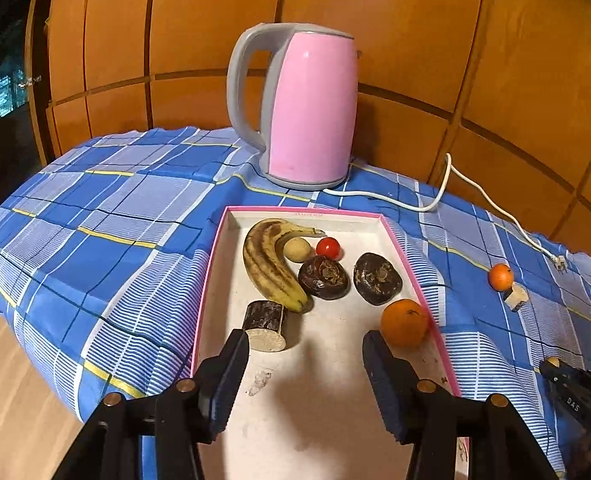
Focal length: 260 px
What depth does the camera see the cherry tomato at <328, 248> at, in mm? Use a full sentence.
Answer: The cherry tomato at <328, 248> has a depth from the camera of 256 mm.
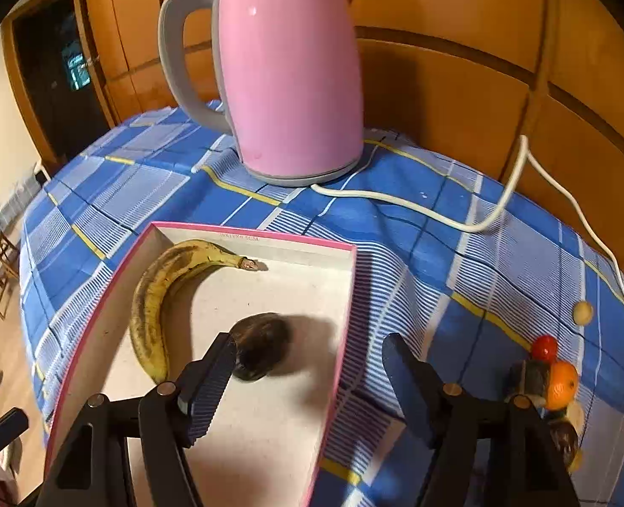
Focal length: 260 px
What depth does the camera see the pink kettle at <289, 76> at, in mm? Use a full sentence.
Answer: The pink kettle at <289, 76> has a depth from the camera of 176 mm.
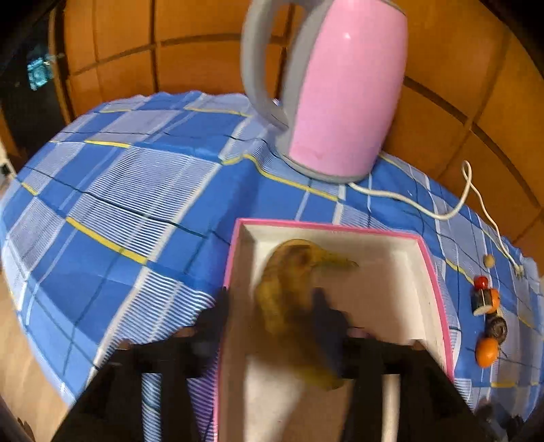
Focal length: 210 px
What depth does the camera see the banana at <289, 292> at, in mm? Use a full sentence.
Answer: The banana at <289, 292> has a depth from the camera of 136 mm.
